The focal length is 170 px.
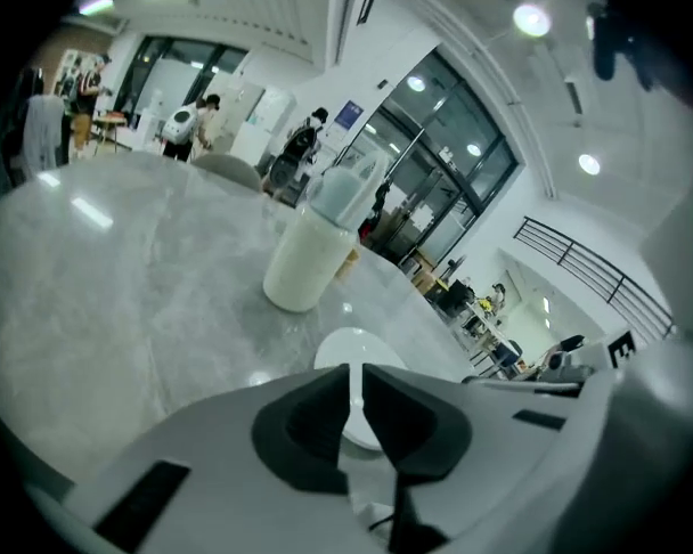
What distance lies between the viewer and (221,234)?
0.827 feet

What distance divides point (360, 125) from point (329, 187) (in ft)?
10.41

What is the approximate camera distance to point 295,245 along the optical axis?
0.18m

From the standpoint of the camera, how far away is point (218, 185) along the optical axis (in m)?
0.38

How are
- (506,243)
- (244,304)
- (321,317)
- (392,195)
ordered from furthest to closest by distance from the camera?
(506,243) → (392,195) → (321,317) → (244,304)

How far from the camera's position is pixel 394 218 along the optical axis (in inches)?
133.51

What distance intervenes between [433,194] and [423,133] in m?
1.24

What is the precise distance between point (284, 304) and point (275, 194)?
95.51 inches

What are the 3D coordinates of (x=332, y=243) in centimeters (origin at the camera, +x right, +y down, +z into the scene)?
(-1.5, -3.5, 17.5)

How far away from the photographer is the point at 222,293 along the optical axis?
17.6 cm

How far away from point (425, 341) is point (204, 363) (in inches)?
16.67

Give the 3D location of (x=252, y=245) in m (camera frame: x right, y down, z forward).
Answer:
(-0.166, -0.056, 0.282)

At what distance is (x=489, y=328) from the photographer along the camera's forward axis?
1362 mm

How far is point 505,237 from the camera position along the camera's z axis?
3.60m

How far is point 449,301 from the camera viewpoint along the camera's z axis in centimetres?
368.8

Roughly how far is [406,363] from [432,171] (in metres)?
3.90

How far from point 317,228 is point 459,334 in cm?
401.8

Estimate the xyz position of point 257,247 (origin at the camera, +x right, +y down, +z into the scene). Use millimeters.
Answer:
(-158, -52, 285)

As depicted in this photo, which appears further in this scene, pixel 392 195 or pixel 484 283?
pixel 484 283

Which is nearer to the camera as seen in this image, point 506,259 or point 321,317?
point 321,317

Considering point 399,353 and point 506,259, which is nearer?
point 399,353

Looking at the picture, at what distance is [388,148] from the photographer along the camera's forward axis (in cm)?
269.2

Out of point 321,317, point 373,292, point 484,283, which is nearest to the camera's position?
point 321,317
